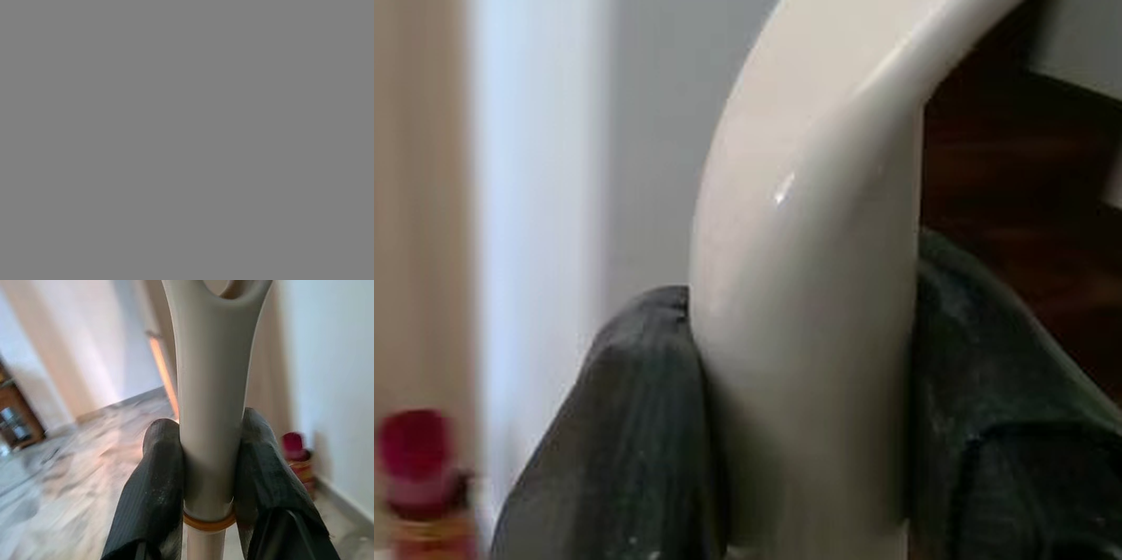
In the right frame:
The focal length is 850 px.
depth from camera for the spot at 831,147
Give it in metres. Depth: 0.062 m.
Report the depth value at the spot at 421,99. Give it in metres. 0.849 m, roughly.
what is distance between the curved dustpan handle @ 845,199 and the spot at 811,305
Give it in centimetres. About 0.9 cm.
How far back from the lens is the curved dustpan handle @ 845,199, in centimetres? Depth: 6.3 cm.
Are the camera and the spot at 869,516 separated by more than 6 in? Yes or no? no
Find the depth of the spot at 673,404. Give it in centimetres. About 6.6 cm from the camera.
